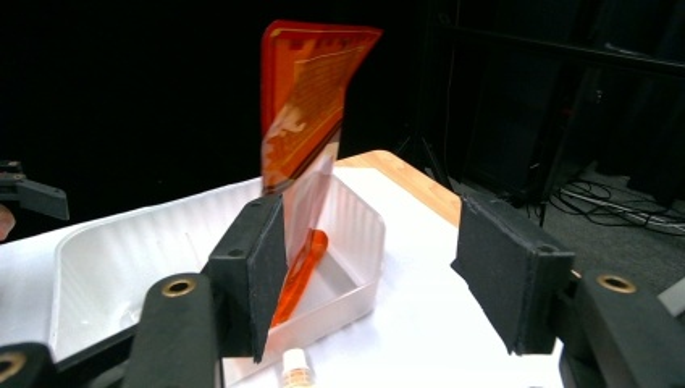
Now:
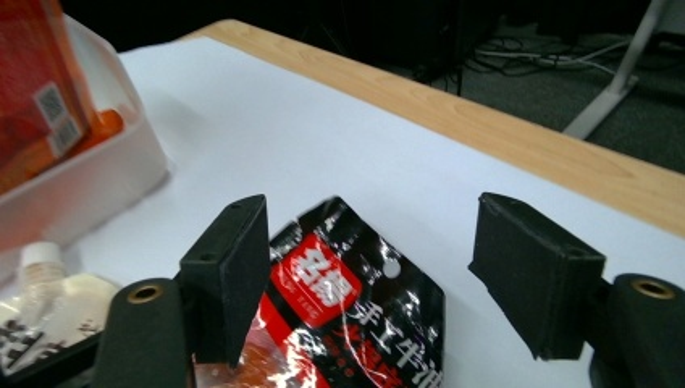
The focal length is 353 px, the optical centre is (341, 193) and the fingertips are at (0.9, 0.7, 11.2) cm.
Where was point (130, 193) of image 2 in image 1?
[345, 318]
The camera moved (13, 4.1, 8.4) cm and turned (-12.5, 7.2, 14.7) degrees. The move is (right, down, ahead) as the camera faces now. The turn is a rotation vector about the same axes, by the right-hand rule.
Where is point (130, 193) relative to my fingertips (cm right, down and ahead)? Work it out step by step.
In image 1: (345, 318)
Lens distortion: small
Corrected for the turn = (345, 318) rotated by (12.5, -7.2, -14.7) degrees = (322, 238)
Shift in x = 322 − 130 = 192 px
Pixels from centre = 322 − 341 = -19 px
Depth = (focal length × move right − pixels from centre × move ahead) ÷ shift = (353 × 13 − (-19) × 8.4) ÷ 192 = (4589 − (-159.6)) ÷ 192 = 4748.6 ÷ 192 = 24.7 cm
Right of the camera ≈ -15.0 cm
Down from the camera ≈ 0.0 cm
From the fingertips = (right, down, depth) − fingertips = (-15.0, 0.0, 24.7) − (0.9, 0.7, 11.2) = (-15.9, -0.7, 13.5) cm
Between the fingers? no
